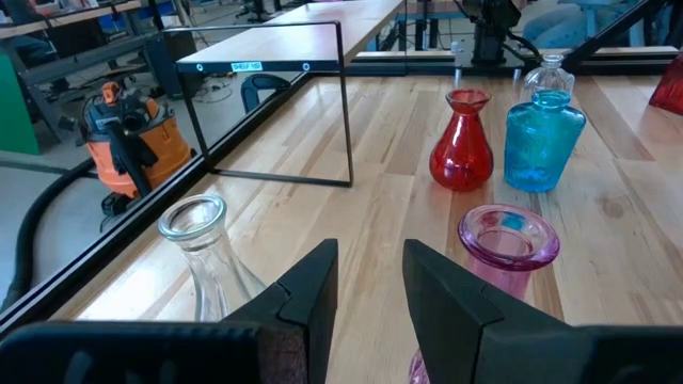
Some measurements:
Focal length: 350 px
> would 0.1 meters of forward travel leave the gripper short of the red vase near (461, 160)
yep
> is the ribbed pink vase near (508, 238) more right than the gripper fingers
yep
> Tell me the horizontal and vertical moves to align the end effector with the blue vase near (546, 123). Measure in metres.
0.185 meters right; 0.007 meters up
> Side offset from my fingertips to the red vase near (461, 160)? Measure in metres.
0.114 meters right
> Range to the blue vase near (546, 123)? Measure in metres.
0.331 meters
